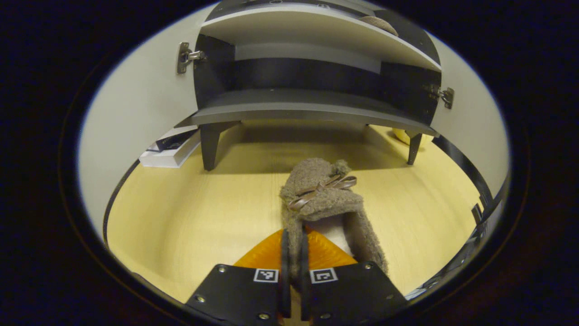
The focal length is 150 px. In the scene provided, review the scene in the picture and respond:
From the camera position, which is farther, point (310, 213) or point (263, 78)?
point (263, 78)

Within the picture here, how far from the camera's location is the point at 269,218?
0.585 ft

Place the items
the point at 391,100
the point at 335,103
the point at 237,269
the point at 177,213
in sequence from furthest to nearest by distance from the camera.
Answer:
the point at 391,100 → the point at 335,103 → the point at 177,213 → the point at 237,269

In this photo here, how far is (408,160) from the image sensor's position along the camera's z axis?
0.290 metres

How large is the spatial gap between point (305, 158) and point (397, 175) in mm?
216

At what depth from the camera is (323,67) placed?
1.077 ft

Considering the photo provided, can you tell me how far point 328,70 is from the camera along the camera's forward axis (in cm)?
33.6

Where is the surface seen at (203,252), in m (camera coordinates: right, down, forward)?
(-0.108, 0.122, 0.124)

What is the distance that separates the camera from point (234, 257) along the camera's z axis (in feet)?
0.420

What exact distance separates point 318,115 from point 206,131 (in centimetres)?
17.4

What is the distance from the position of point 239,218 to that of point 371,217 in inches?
7.48

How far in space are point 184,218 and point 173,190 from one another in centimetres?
7.2

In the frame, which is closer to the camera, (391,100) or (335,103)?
(335,103)

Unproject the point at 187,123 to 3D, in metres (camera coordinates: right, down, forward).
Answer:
(-0.142, -0.066, 0.155)

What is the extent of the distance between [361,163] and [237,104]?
0.880 feet

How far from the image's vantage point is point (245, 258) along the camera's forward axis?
8.2cm

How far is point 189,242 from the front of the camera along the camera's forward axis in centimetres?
13.0

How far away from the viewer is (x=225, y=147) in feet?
0.992

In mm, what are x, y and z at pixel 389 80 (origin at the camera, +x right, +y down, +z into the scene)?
(322, -314, 305)

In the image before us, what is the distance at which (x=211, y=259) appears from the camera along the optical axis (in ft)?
0.392

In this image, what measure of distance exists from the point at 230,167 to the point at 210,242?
0.154m

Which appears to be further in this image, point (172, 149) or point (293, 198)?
point (172, 149)

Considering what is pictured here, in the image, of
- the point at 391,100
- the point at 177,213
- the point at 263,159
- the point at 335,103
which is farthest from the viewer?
the point at 391,100
